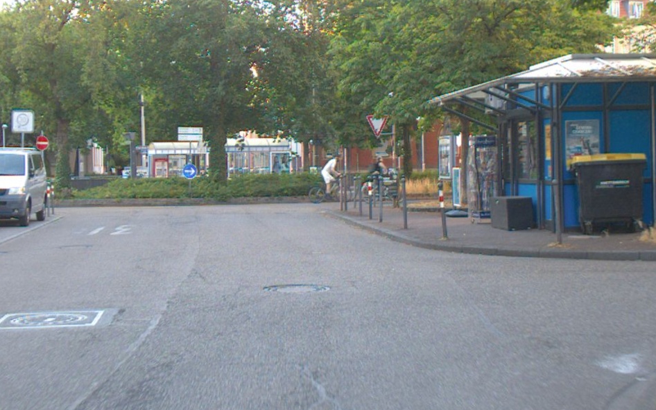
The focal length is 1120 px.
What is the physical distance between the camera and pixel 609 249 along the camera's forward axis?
58.5 feet

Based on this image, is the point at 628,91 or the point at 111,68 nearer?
the point at 628,91

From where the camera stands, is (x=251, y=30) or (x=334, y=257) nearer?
(x=334, y=257)

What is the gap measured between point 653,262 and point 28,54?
32.6 m

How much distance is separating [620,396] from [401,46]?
25299 millimetres

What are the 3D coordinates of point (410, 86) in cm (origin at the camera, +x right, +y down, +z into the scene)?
(221, -303, 3014)

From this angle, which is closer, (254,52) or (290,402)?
(290,402)

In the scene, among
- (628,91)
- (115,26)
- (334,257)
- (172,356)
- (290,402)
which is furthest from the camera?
(115,26)

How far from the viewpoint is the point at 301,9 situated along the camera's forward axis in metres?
45.9

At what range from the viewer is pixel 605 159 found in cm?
2000

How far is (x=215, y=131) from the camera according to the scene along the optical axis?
158 ft

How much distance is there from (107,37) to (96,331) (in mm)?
41259

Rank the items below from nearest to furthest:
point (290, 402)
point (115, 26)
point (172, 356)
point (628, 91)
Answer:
point (290, 402) → point (172, 356) → point (628, 91) → point (115, 26)

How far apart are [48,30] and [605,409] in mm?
43037

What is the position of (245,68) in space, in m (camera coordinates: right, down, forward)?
(-3.35, -5.24, 44.84)

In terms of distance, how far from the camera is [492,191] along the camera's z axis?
24.3 m

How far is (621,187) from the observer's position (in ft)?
65.5

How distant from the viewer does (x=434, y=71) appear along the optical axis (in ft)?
102

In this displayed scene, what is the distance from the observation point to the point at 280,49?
4372cm

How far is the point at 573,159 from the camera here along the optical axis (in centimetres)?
2073

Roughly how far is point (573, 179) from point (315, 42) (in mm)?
26920

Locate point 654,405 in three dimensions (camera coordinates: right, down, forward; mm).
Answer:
(2018, 1184, 7155)

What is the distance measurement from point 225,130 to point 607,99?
29.3 m
